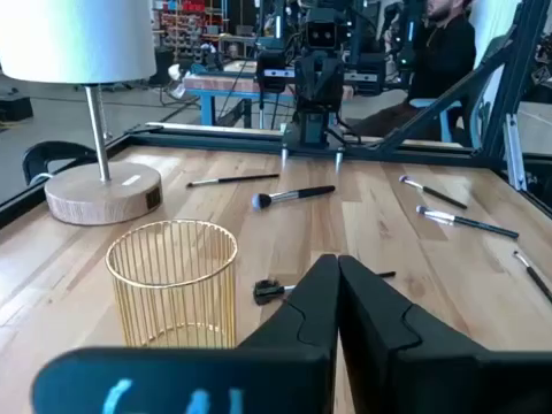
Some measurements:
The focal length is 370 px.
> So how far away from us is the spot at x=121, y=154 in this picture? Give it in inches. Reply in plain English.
The spot at x=121, y=154 has a depth from the camera of 28.5 inches.
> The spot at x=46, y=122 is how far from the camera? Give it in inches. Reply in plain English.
The camera sees the spot at x=46, y=122 at a depth of 153.0 inches.
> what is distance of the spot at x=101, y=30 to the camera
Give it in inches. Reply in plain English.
Looking through the camera, the spot at x=101, y=30 is about 15.7 inches away.
